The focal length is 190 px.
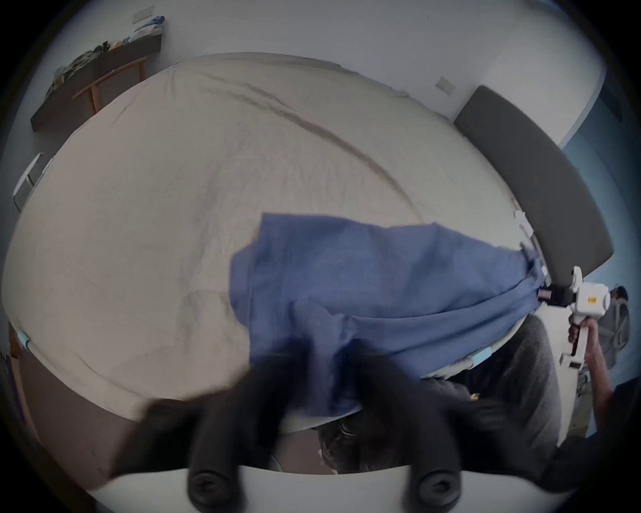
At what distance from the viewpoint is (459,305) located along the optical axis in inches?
6.94

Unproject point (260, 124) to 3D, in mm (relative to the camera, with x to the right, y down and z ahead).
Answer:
(-86, -188, 220)

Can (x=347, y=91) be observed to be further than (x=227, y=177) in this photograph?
Yes

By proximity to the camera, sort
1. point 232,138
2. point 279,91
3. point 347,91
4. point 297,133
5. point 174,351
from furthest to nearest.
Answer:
point 347,91, point 279,91, point 297,133, point 232,138, point 174,351

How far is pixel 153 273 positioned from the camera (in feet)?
0.361

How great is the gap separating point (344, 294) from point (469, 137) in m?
1.698

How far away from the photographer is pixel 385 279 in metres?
0.160

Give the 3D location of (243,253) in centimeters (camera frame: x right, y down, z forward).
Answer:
(-5.9, -0.2, 13.9)

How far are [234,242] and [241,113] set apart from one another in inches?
9.38

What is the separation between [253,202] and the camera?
0.160 m

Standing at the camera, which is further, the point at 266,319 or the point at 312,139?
the point at 312,139

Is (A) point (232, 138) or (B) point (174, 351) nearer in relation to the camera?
(B) point (174, 351)

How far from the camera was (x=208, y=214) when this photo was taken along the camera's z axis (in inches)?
5.67

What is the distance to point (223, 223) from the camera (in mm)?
145

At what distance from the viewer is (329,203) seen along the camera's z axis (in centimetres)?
18.3

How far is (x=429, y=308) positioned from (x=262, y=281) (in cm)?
15.5

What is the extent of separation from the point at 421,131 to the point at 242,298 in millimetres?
665

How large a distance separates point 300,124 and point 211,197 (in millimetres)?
189

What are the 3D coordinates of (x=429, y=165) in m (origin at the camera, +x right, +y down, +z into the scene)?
(0.226, -0.193, 0.327)

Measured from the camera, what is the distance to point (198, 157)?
16.5 centimetres

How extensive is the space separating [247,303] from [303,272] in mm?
47

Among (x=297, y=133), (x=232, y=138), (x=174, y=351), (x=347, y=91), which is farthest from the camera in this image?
(x=347, y=91)

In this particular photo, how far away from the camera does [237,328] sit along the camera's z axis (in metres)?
0.116
